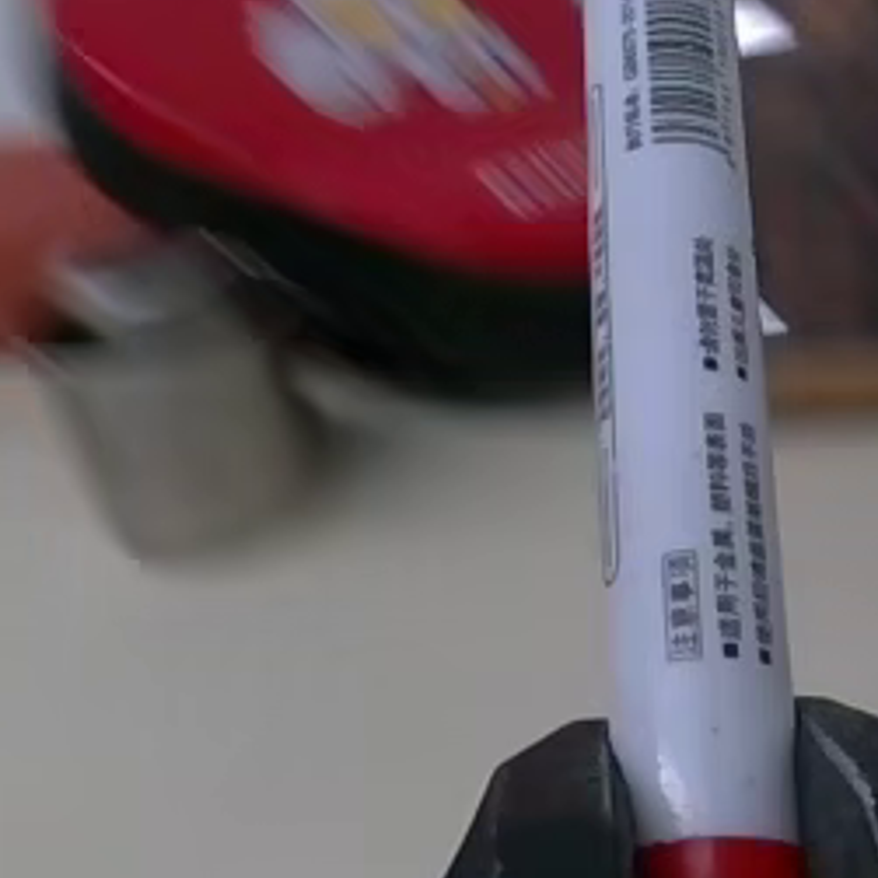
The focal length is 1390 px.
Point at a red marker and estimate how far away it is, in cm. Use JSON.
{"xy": [694, 554], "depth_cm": 10.0}
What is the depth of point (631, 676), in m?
0.10
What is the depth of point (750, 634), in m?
0.10
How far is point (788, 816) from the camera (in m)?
0.09
